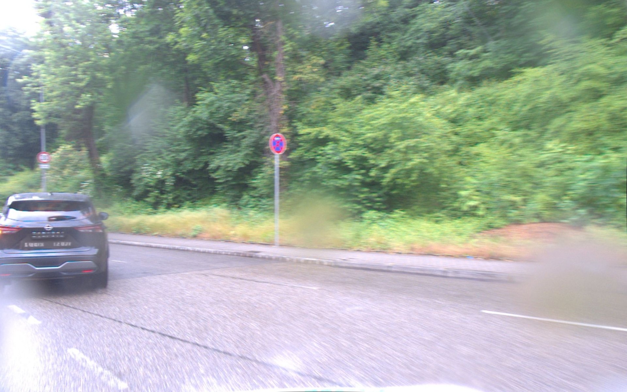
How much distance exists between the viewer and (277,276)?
10.7 metres

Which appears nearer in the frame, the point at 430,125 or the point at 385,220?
the point at 385,220

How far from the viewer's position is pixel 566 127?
16.7m

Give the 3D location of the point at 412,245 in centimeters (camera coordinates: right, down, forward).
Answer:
(241, 129, 1352)

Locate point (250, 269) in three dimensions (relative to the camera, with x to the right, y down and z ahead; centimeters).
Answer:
(-151, 162, 1166)

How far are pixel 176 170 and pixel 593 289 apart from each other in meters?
20.1

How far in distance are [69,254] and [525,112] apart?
1508 centimetres

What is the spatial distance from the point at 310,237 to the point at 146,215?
1338 centimetres

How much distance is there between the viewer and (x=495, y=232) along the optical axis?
46.1 ft

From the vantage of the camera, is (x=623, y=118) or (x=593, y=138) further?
(x=593, y=138)

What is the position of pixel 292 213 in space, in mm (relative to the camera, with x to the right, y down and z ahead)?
(-1032, 770, 20506)

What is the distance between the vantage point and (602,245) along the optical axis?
1113 cm

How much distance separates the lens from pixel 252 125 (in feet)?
75.6

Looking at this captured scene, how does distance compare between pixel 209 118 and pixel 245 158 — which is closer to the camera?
pixel 245 158

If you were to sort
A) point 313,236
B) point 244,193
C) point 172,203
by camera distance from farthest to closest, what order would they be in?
1. point 172,203
2. point 244,193
3. point 313,236

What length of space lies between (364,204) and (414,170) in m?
2.35

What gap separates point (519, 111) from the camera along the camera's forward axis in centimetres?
1894

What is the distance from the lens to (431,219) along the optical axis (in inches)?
638

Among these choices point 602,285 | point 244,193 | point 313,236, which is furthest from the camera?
point 244,193

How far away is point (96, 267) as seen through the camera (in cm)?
805

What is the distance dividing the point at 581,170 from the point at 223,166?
1368 cm

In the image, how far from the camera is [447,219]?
15.8 meters

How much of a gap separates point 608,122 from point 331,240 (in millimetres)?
8585
